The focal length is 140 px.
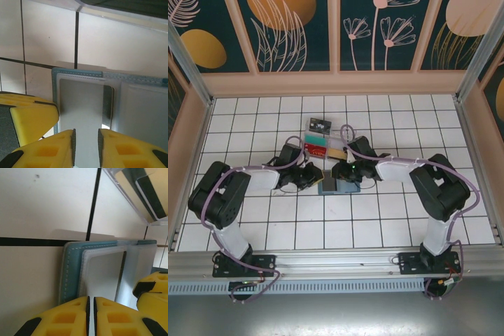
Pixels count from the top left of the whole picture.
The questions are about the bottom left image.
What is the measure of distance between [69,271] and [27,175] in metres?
0.053

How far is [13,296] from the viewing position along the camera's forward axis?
0.072 m

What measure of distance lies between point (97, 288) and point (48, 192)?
0.074 m

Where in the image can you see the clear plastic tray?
(136, 210)

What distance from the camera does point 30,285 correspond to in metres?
0.078

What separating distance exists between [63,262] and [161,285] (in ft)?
0.306

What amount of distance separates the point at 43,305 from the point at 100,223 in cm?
6.9

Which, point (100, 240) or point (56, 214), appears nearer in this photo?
point (56, 214)

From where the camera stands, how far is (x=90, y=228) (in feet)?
0.323

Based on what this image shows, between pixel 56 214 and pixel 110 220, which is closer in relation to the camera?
pixel 56 214

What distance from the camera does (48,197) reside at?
0.072 meters

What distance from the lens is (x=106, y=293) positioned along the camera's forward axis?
0.119 metres

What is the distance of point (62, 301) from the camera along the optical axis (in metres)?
0.087

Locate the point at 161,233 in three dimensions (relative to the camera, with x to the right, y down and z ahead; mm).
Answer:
(118, -29, 206)

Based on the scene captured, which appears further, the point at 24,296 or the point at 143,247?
the point at 143,247

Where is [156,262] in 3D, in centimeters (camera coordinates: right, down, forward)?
(12.2, 1.7, 22.7)

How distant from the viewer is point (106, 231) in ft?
0.367

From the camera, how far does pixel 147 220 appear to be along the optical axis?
15.1 cm
